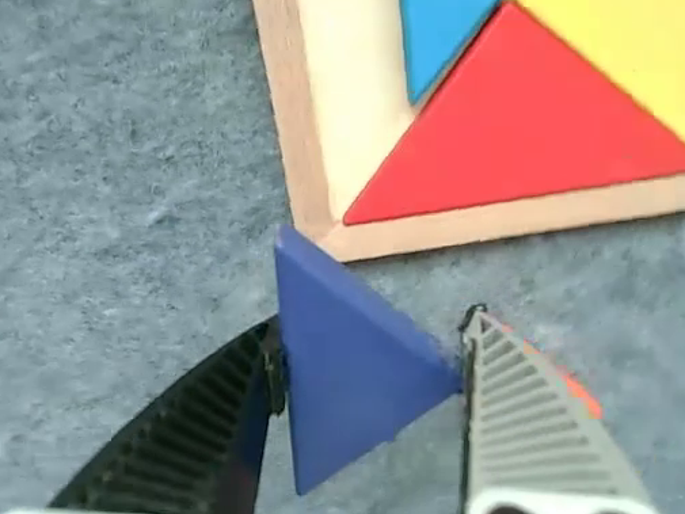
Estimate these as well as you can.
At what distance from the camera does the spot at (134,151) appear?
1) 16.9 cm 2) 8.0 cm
1
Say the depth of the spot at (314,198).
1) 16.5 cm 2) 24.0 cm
1
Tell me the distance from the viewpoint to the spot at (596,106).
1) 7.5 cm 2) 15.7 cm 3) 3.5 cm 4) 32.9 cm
2
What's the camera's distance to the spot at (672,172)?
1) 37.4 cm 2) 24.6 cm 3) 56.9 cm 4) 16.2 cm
4
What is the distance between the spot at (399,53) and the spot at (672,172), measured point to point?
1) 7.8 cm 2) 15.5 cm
1
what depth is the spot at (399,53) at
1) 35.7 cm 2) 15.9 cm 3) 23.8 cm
2
